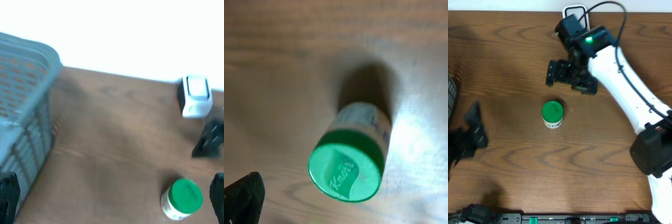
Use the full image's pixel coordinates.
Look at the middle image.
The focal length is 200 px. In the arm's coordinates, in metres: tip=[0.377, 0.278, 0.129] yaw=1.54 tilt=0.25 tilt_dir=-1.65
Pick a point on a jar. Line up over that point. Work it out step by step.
Jar: at (349, 163)
Where the gripper would land: (392, 93)
Gap right in the picture ≈ -0.022 m
Gap up in the picture ≈ -0.033 m
Picture right, in the arm's axes = (cos(yaw), sin(yaw)) = (cos(1.54), sin(1.54)) = (0.031, 1.000)
Picture up, in the arm's axes = (-sin(yaw), cos(yaw)) = (-1.000, 0.031)
Move = gap right × picture right + gap up × picture up = -0.022 × (0.031, 1.000) + (-0.033) × (-1.000, 0.031) = (0.032, -0.023) m
Goal = tip + move = (0.377, 0.278) + (0.032, -0.023) = (0.409, 0.255) m
Length of the move = √(0.032² + (-0.023)²) = 0.039 m
Already lined up (within 0.02 m)? 0.039 ≥ 0.02, so no
